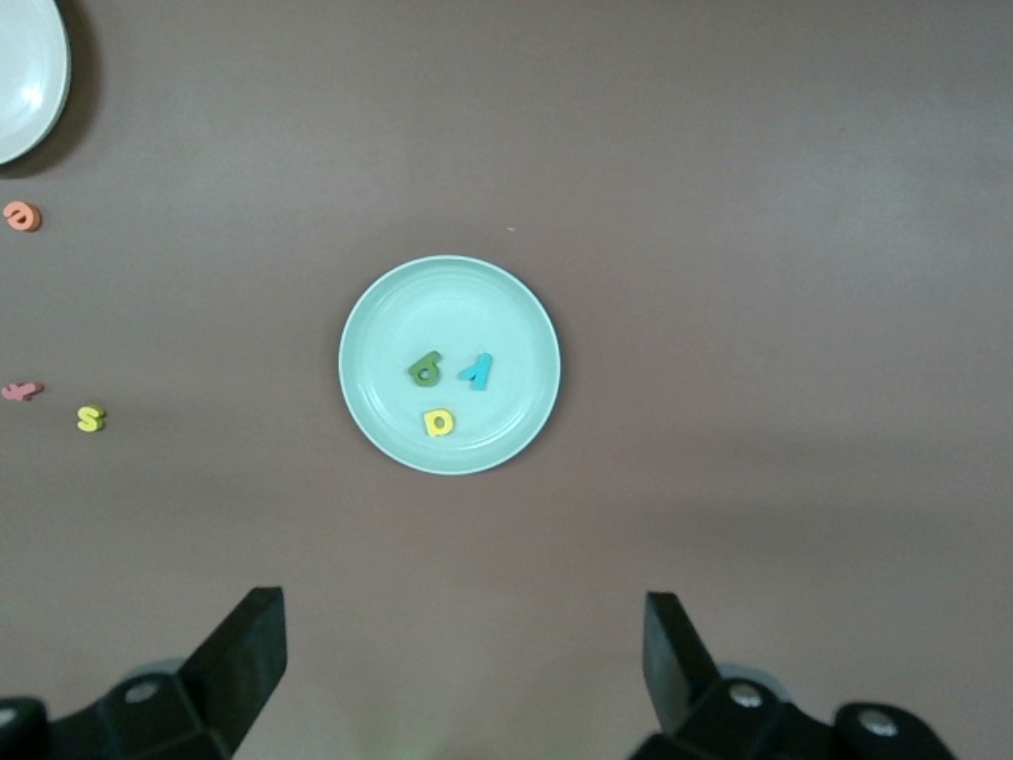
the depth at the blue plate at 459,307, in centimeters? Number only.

55.7

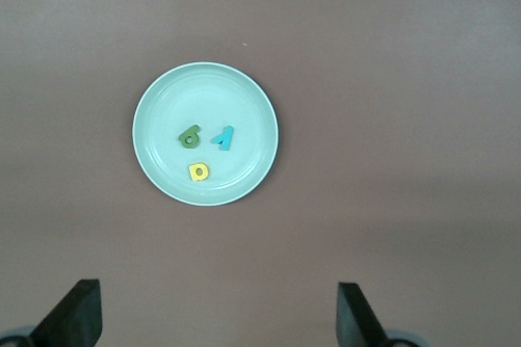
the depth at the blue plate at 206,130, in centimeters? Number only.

56.7

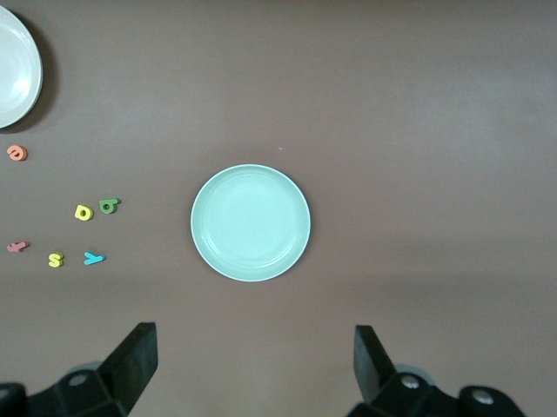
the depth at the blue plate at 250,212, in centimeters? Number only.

57.6

